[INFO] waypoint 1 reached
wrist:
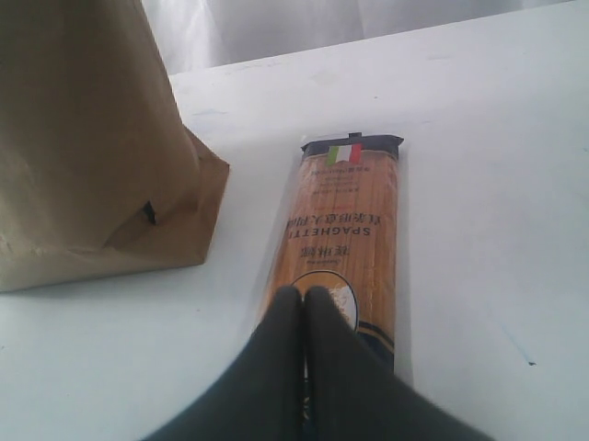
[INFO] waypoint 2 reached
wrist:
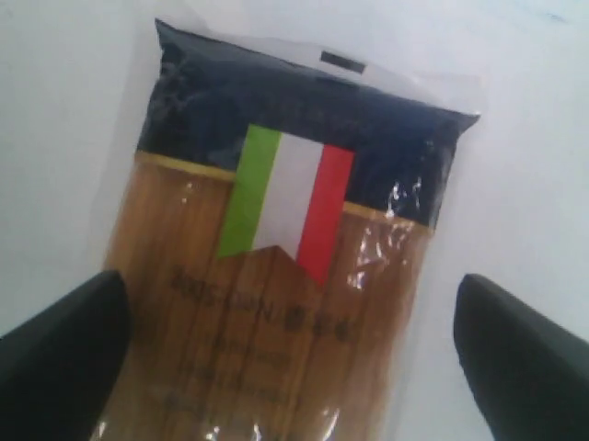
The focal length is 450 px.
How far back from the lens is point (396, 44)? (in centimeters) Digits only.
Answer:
16.7
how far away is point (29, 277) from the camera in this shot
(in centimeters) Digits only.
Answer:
15.3
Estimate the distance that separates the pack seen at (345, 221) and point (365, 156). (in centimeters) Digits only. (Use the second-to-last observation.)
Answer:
9.9
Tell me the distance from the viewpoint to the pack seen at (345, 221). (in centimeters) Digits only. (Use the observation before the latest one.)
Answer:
36.9
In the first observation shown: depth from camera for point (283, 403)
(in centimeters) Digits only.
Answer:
6.5
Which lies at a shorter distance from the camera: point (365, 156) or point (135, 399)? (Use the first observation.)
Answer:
point (135, 399)
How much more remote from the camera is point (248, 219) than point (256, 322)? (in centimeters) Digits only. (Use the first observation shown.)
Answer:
10.4
